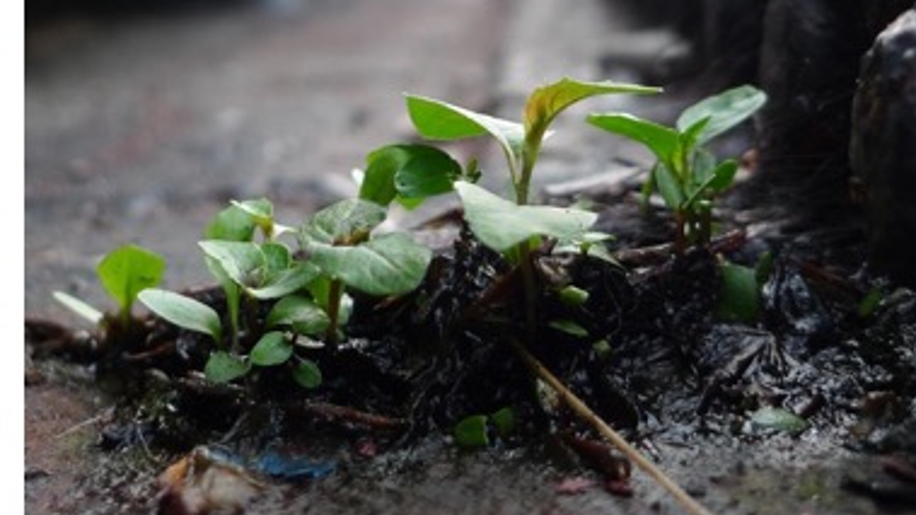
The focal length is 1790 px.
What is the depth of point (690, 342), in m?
0.289
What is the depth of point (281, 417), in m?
0.280
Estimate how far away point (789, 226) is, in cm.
30.7
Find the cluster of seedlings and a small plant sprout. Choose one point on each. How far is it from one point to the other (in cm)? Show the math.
Cluster of seedlings: at (431, 272), depth ≈ 29.1 cm
Small plant sprout: at (291, 284), depth ≈ 28.6 cm
Gap across the image ≈ 2.2 cm
Depth gap = 29.1 - 28.6 = 0.5 cm
Distance = √(gap across the image² + depth gap²) = √(2.2² + 0.5²) = 2.3 cm
